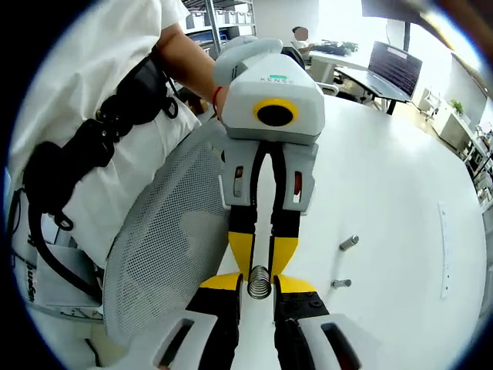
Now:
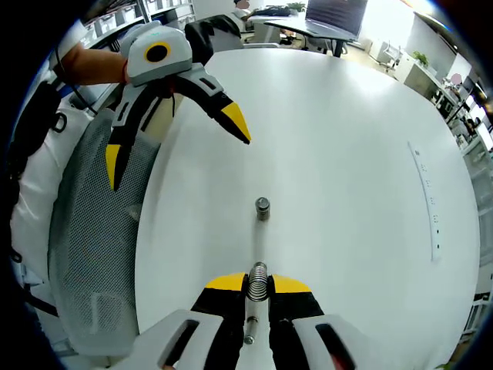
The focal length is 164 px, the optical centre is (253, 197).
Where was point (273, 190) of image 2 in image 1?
[349, 229]
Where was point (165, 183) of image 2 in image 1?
[264, 204]
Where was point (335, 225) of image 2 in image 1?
[383, 259]
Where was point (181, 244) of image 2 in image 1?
hidden
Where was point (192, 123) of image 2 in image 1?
hidden
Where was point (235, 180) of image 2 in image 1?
[324, 217]
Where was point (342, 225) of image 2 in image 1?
[386, 260]
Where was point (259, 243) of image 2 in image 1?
[336, 265]
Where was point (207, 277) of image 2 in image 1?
hidden
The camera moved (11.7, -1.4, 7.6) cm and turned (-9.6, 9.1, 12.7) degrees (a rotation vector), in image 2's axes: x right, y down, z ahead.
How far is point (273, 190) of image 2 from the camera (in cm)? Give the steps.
Same point in image 1: (349, 229)
Lens distortion: too large to triangulate
Depth ≈ 23.3 cm
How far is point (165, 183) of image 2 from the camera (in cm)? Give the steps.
Same point in image 1: (264, 204)
Lens distortion: too large to triangulate
Depth ≈ 24.9 cm
